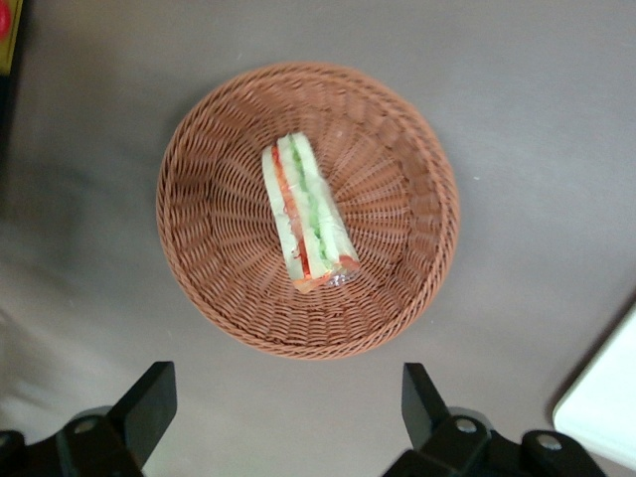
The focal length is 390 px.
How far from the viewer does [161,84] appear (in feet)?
1.307

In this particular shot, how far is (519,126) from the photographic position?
1.207 feet

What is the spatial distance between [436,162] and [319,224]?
116 millimetres

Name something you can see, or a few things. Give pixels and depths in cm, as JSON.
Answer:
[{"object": "basket", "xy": [220, 288], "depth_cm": 42.7}]

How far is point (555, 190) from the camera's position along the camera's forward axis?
0.381 metres

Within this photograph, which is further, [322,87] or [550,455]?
[322,87]

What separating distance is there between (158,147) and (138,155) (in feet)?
0.086

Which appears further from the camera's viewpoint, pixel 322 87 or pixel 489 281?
pixel 489 281

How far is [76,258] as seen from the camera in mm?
476

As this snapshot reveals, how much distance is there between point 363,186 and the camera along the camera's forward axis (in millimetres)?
388

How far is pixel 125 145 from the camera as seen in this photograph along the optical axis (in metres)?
0.423

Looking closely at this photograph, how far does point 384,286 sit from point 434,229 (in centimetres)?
9.2

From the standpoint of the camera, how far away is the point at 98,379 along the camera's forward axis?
1.743 ft

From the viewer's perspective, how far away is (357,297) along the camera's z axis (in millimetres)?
432

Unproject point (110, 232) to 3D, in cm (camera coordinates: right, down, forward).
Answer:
(-25.1, -1.4, 45.8)

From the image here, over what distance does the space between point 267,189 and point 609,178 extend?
1.081ft

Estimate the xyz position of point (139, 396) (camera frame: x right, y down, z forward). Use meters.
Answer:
(-0.056, 0.047, 0.119)

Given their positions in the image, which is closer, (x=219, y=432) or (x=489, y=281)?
(x=489, y=281)
